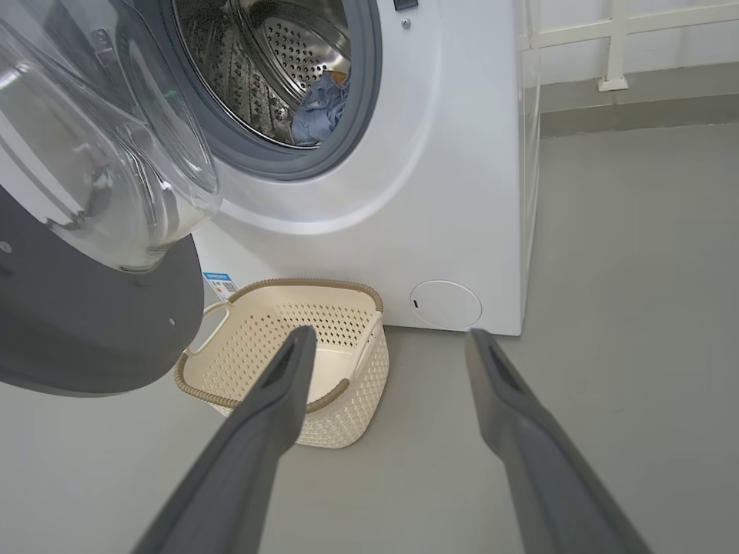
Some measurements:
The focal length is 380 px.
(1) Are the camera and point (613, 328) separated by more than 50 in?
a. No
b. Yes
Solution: a. No
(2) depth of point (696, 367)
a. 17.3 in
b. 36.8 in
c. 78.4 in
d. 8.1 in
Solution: a. 17.3 in
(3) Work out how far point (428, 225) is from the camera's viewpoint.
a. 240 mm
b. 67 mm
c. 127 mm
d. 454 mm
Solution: d. 454 mm
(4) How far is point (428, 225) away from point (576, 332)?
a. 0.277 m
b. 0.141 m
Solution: a. 0.277 m
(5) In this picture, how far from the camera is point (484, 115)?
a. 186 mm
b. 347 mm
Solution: b. 347 mm
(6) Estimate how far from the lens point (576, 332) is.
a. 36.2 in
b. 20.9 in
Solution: b. 20.9 in
